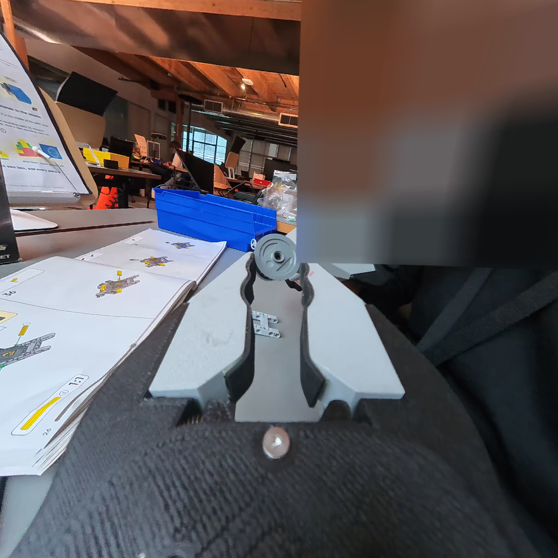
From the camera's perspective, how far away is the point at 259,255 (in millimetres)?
137

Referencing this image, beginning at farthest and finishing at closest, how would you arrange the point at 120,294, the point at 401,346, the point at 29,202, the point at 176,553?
the point at 29,202, the point at 120,294, the point at 401,346, the point at 176,553

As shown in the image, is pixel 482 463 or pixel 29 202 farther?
pixel 29 202

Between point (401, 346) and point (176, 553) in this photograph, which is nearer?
point (176, 553)

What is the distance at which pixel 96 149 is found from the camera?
1808 millimetres

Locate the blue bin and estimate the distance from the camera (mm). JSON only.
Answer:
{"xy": [211, 216], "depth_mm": 585}

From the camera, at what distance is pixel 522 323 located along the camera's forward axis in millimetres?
185

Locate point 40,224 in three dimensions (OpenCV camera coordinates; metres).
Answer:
(-0.479, -0.109, 0.470)

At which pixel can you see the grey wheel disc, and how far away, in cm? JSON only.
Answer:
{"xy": [275, 257], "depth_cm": 14.0}

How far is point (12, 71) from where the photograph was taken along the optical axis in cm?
41.9

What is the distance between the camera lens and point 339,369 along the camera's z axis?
0.069 meters

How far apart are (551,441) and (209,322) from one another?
222mm

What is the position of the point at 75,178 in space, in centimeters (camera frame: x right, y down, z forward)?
(-41.4, -20.5, 47.7)

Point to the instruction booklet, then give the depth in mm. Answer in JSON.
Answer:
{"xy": [90, 317], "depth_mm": 244}

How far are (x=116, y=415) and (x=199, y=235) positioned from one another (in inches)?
23.90

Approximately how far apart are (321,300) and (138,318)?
0.763 feet

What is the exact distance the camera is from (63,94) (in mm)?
1411

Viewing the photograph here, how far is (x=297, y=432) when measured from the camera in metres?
0.052

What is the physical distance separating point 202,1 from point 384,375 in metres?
5.477

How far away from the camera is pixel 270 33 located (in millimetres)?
3460
